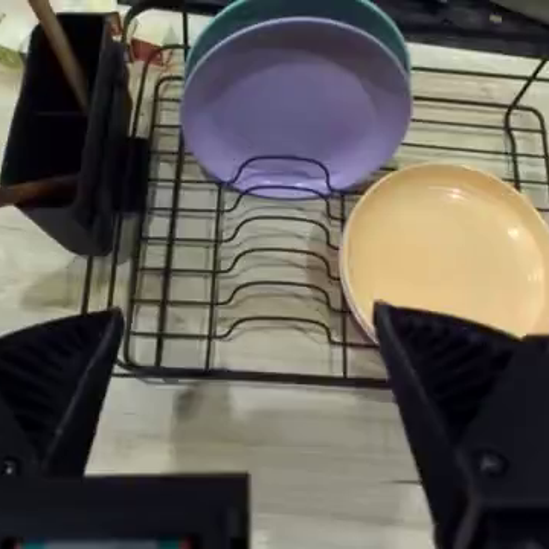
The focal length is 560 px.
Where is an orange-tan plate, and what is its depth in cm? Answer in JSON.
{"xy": [449, 243], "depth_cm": 46.7}
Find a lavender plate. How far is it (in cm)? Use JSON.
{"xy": [299, 96], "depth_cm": 43.0}
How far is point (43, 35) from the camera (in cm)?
40.0
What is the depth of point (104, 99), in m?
0.397
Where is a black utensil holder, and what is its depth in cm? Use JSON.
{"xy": [66, 139], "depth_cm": 41.0}
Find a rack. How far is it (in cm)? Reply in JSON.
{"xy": [218, 273], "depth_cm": 47.9}
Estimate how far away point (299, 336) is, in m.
0.467
